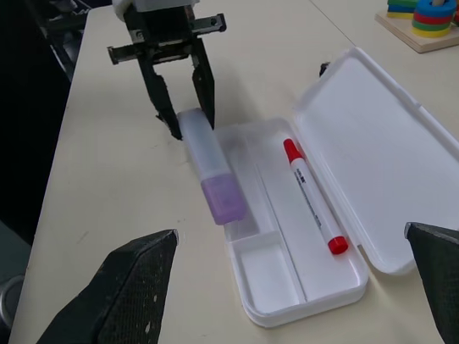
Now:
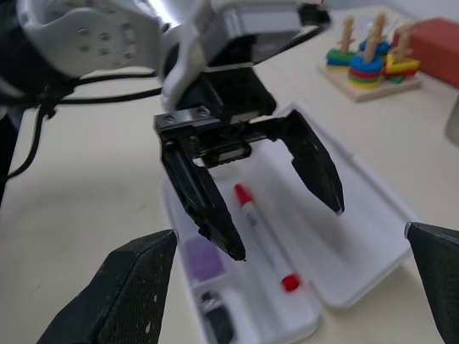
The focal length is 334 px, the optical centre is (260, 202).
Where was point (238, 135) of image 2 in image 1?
moved
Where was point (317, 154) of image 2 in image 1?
moved
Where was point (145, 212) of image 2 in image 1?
[187, 163]
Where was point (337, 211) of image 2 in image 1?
moved
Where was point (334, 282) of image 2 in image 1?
[388, 247]
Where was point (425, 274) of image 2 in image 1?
on the gripper
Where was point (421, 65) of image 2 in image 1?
out of view
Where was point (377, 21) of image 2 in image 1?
out of view
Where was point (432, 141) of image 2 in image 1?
out of view
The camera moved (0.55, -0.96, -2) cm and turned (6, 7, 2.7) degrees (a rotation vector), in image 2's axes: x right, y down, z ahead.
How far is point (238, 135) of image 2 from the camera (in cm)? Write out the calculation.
Match in image 1: it moved, so can't triangulate
Depth ≈ 21.9 cm
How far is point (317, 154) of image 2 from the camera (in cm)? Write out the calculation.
Match in image 1: it moved, so can't triangulate
Depth ≈ 22.4 cm
